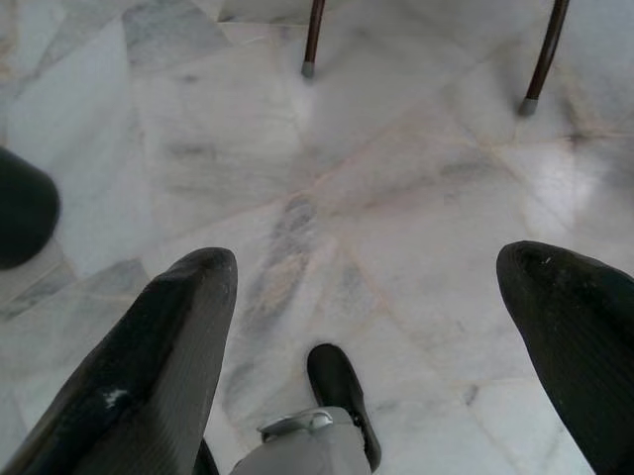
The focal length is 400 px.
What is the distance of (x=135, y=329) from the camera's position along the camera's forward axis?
0.202 feet

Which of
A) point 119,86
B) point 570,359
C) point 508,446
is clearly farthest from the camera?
point 119,86

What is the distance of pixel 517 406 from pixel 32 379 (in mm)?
857

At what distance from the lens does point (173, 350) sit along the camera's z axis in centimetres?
6.1

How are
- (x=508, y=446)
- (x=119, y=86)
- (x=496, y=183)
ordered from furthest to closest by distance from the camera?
1. (x=119, y=86)
2. (x=496, y=183)
3. (x=508, y=446)

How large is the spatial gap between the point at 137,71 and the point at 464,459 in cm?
99.1

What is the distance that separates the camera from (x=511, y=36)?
815 mm

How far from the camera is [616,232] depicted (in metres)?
0.677

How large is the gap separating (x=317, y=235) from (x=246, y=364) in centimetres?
25.6

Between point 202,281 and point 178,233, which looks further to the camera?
point 178,233

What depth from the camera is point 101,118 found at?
898 millimetres

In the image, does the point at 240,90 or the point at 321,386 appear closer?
the point at 321,386

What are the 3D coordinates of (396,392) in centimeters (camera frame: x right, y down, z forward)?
(13.3, 25.8, 64.0)

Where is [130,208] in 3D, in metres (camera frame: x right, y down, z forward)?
(-0.374, -0.046, 0.823)

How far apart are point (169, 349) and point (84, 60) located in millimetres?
1098

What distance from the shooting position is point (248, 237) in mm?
749

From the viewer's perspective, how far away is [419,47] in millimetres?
842

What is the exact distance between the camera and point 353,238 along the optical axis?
72.0 cm

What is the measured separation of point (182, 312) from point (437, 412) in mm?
656

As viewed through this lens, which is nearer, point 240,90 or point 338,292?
point 338,292

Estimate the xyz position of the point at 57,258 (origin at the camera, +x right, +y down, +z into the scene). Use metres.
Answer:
(-0.526, 0.058, 0.830)

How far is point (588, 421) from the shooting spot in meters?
0.071

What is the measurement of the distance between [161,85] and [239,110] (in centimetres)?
19.9
